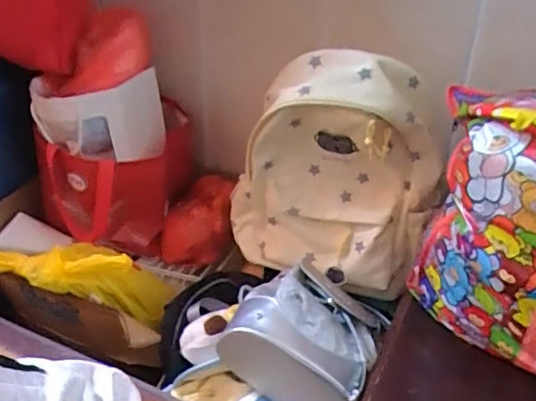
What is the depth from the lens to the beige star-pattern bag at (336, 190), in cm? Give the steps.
Edge pixels: (400, 61), (336, 284)
Physical size parallel to the image plane ≈ 36.9 cm
Apparent size = √((400 − 336)² + (284 − 61)²) = 232 px
Focal length ≈ 560 px
Distance = focal length × physical size / apparent size = 560 × 36.9 / 232 = 89.1 cm
